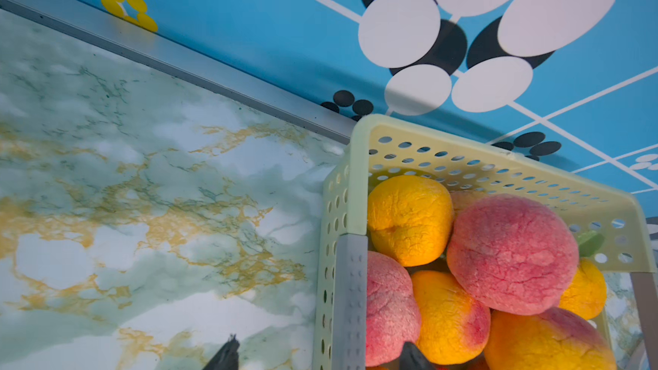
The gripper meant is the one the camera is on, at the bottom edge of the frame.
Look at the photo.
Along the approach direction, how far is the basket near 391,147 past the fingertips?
In the gripper's forward direction, the gap from the tips to the basket near 391,147 measures 0.11 m.
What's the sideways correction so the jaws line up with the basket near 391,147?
The sideways correction needed to align the end effector with the basket near 391,147 is 0.05 m to the right.
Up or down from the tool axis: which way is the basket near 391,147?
In the tool frame, the vertical direction toward the basket near 391,147 is up.
